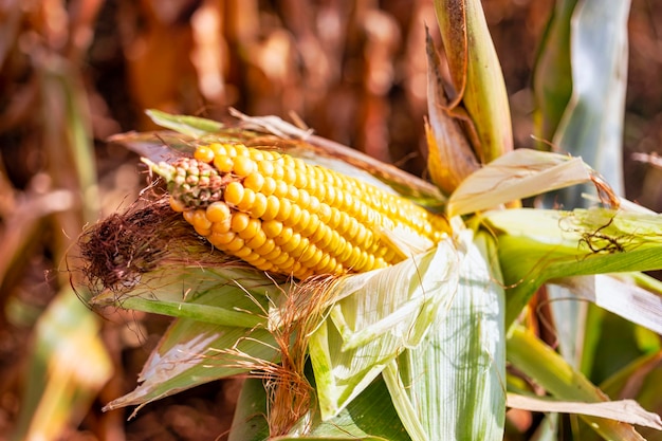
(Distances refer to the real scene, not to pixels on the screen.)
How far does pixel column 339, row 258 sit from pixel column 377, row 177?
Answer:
9.2 centimeters.
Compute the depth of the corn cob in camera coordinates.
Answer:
44.0 centimeters.
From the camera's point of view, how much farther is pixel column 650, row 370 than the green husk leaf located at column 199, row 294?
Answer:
9.4 centimeters.
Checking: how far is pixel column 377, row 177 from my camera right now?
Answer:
54.8 centimeters.
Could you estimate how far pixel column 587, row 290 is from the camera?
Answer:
50.6 centimeters.
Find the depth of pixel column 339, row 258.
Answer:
47.1 centimeters.
